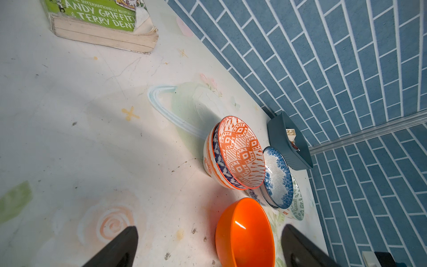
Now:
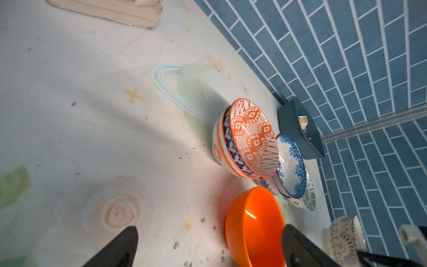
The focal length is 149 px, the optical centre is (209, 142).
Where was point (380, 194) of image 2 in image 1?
[366, 203]
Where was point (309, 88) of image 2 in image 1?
[295, 103]
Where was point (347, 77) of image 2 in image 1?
[329, 94]
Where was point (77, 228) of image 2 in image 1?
[73, 240]
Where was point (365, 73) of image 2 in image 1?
[345, 91]
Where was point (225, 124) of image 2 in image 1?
[214, 140]
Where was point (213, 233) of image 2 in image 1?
[204, 243]
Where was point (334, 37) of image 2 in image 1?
[315, 59]
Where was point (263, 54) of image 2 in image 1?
[252, 72]
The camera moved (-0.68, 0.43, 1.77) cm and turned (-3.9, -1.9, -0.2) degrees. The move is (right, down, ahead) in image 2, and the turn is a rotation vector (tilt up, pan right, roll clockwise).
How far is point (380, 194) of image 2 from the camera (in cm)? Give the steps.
Same point in image 1: (366, 203)
Lens distortion: small, but non-square pixels can throw off triangulation
Depth ≈ 58.0 cm
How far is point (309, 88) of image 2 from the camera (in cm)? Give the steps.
Same point in image 1: (295, 103)
Lens distortion: small
Corrected for the turn = (295, 103) rotated by (3.9, 1.9, 0.2) degrees = (304, 91)
Disparity in x = 304 − 309 = -5 px, too small to triangulate
Depth ≈ 60.0 cm
